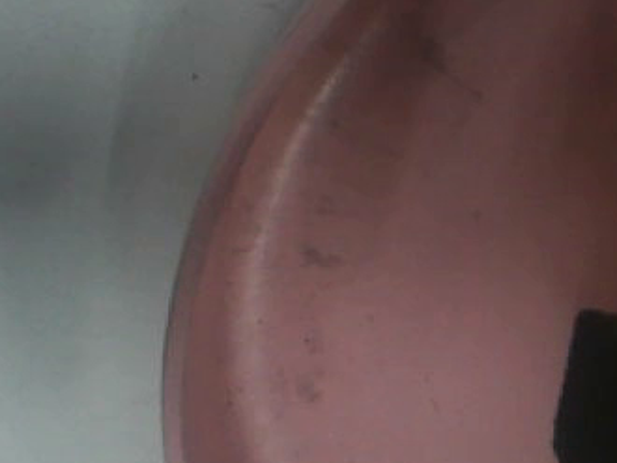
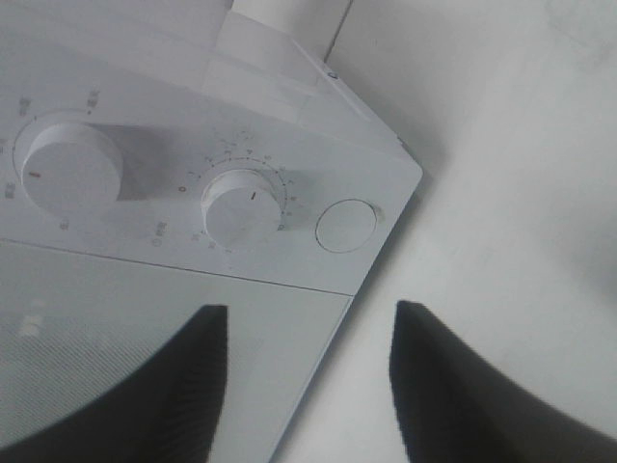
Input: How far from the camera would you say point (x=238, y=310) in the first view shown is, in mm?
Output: 151 mm
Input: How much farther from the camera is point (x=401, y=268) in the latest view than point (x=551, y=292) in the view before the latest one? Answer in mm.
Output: 121 mm
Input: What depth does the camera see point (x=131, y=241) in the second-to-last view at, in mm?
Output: 143 mm
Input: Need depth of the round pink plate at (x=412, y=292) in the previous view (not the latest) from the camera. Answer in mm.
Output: 157 mm
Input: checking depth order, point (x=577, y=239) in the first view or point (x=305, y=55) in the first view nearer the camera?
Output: point (x=305, y=55) in the first view
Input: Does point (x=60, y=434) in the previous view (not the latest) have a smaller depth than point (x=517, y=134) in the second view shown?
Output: yes
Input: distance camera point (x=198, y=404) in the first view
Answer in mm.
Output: 153 mm
